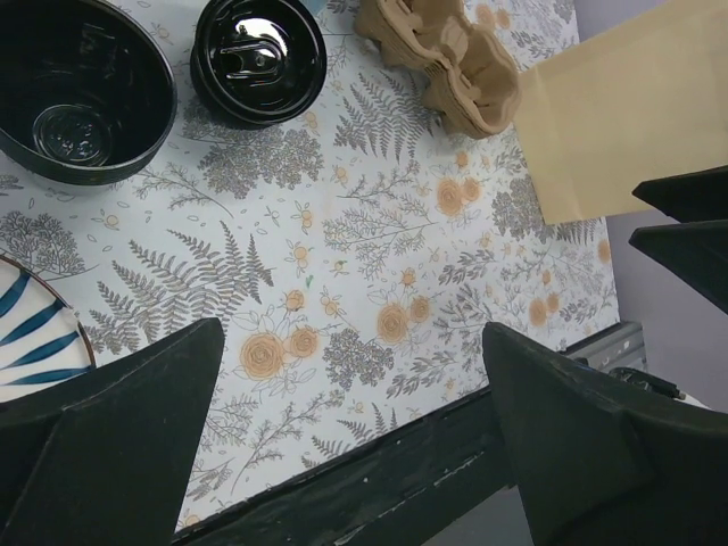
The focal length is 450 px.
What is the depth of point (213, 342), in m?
0.141
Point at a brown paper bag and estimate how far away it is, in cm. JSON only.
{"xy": [626, 108], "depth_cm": 50.4}
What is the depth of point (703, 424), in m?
0.065
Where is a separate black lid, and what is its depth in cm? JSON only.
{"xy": [258, 56], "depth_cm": 31.6}
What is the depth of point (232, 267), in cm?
37.7
